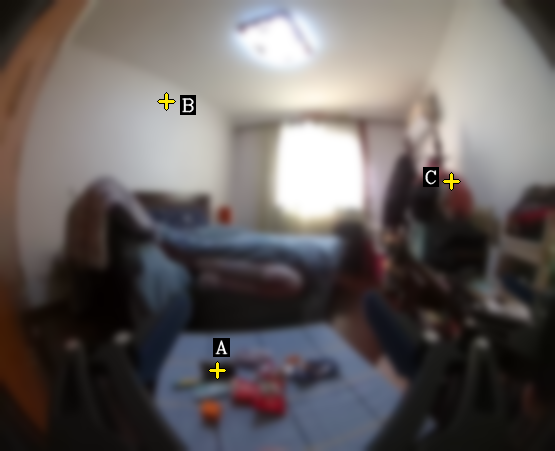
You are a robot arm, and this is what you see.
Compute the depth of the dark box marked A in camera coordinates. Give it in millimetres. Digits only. 431
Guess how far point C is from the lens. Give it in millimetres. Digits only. 966
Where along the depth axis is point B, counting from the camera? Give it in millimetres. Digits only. 2182
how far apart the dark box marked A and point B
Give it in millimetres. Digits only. 3041
